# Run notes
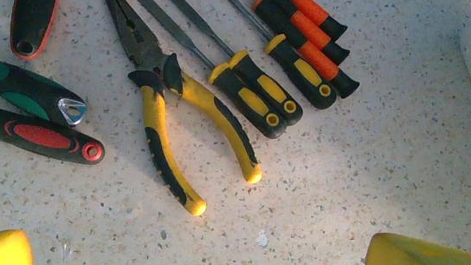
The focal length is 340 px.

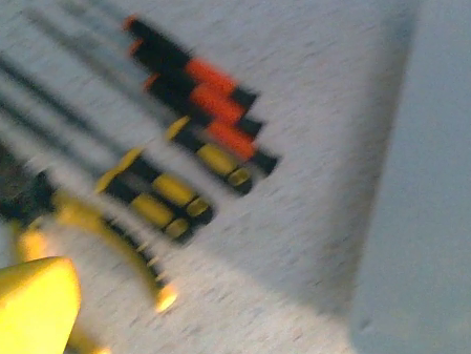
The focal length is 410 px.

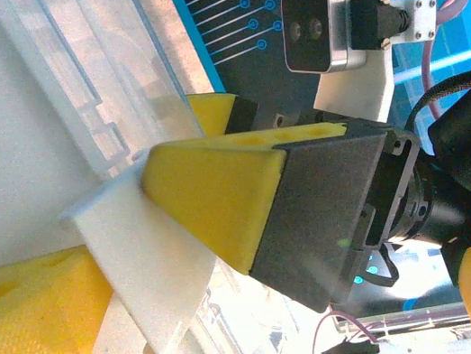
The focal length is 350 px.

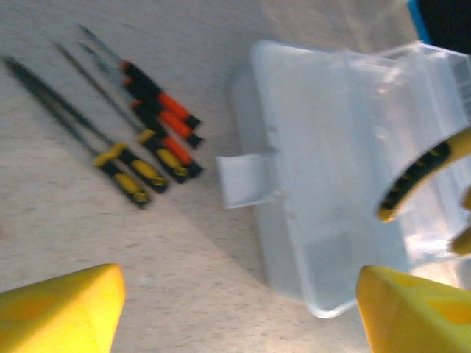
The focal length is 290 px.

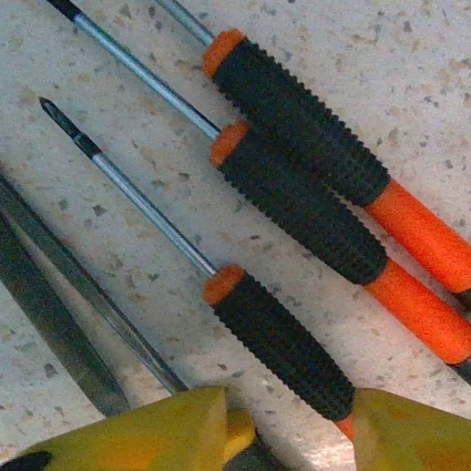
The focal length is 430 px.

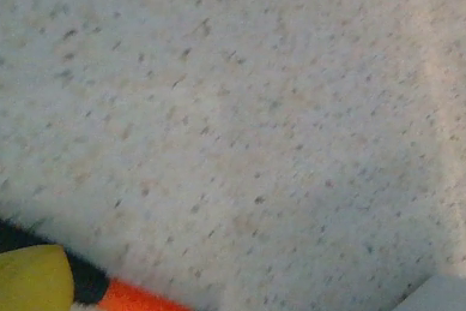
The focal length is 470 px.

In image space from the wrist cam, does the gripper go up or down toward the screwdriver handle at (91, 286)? down
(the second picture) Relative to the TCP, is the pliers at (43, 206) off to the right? no
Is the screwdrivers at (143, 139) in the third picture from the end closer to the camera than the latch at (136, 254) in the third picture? no
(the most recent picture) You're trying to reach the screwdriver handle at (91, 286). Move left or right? left
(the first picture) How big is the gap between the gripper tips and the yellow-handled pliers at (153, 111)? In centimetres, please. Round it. roughly 12 cm
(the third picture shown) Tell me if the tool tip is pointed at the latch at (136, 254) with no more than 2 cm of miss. no
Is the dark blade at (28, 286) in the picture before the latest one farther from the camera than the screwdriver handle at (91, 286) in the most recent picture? no
